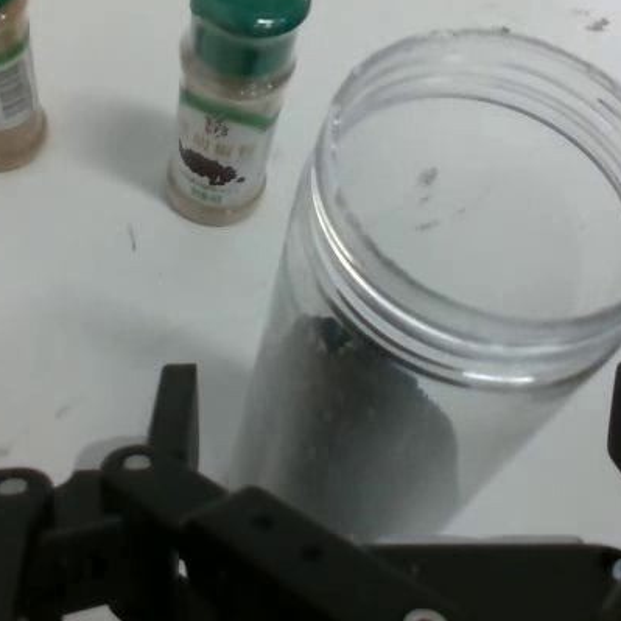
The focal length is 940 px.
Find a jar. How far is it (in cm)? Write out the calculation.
Location: (469, 346)
Opposite edges: (292, 221), (605, 360)
Apparent span = sqrt((605 - 292)^2 + (360 - 221)^2) = 342 px
True span: about 5.7 cm
Distance = focal length * true span / apparent span = 940 * 5.7 / 342 = 15.7 cm
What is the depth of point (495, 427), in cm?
17.2
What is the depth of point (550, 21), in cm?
43.3
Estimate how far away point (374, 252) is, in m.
0.142
